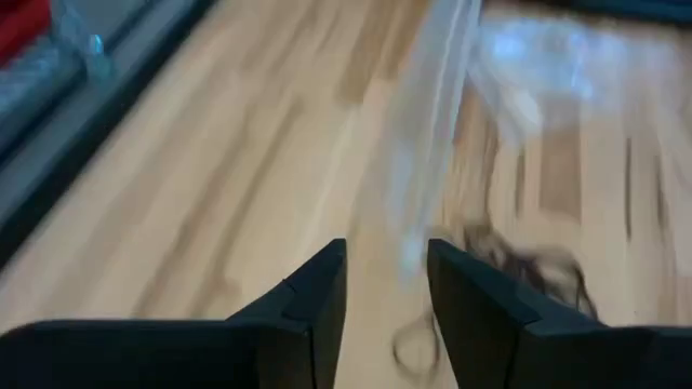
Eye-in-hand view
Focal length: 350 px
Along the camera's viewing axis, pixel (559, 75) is 18.6 inches out.
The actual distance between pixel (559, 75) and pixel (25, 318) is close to 25.9 inches.
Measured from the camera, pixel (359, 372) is 11.5 inches away.
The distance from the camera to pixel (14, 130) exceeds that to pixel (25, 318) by 3.9 inches.
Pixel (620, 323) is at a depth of 12.3 inches.
